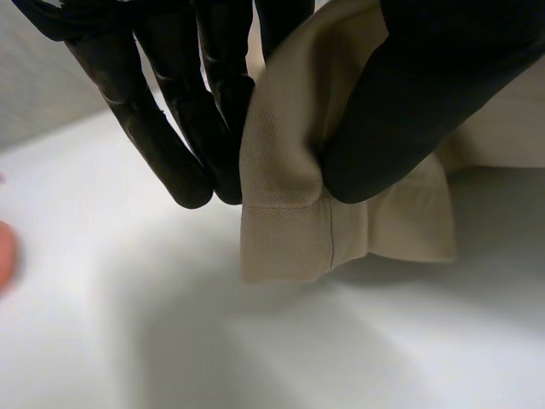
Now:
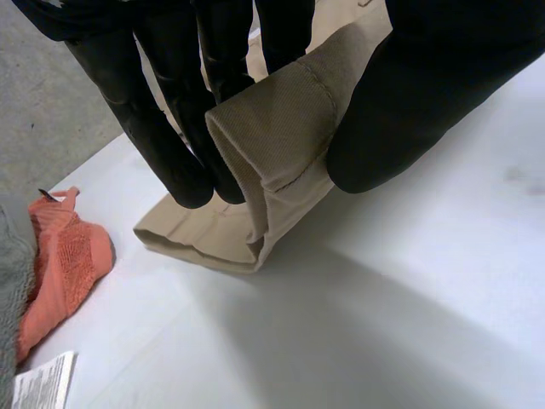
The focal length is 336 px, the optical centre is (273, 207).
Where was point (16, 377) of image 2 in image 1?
out of view
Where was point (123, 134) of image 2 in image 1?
[75, 125]
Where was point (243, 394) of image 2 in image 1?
out of view
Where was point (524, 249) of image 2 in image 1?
out of view
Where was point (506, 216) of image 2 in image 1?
[527, 322]
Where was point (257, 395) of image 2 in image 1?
out of view
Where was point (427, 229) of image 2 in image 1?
[431, 321]
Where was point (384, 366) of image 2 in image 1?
out of view
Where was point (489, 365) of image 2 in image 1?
out of view
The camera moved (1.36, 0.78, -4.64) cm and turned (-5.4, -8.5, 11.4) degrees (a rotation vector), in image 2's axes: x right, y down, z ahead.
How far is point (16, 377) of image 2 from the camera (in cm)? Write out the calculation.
Same point in image 1: out of view, so can't triangulate
Depth by eye ≈ 24.0 cm
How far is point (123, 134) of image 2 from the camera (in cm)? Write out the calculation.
Same point in image 1: (75, 125)
Lens distortion: small
Without the rotation = (75, 125) rotated by (5.4, 8.5, -11.4) degrees = (119, 133)
Parallax in x = 119 - 123 = -4 px, too small to triangulate
Depth by eye ≈ 65.3 cm
